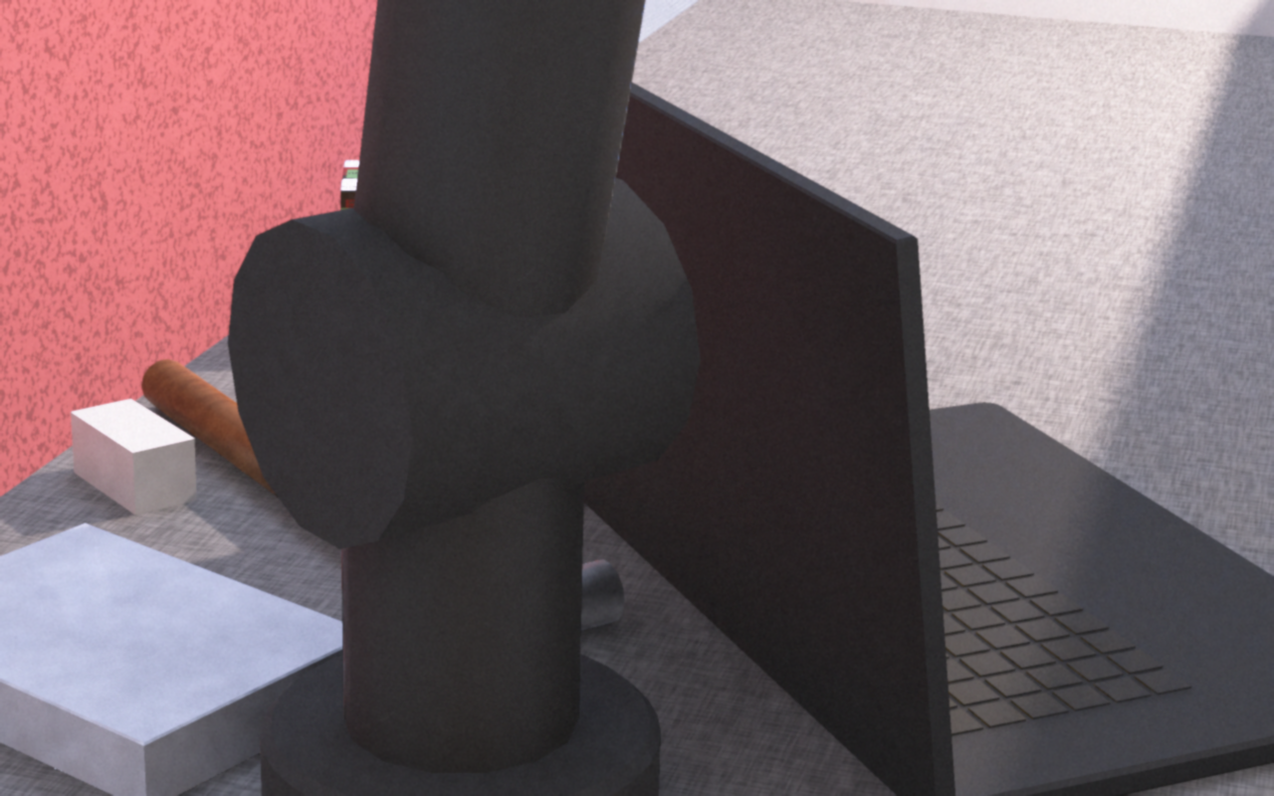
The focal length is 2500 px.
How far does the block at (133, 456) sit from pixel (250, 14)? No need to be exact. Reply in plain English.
That's roughly 1.1 meters.
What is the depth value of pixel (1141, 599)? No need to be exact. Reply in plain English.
1.1 meters from the camera.
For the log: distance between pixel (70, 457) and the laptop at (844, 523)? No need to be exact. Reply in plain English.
The distance is about 0.5 meters.
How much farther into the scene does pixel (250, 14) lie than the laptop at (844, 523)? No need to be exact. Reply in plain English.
Around 1.3 meters, I think.
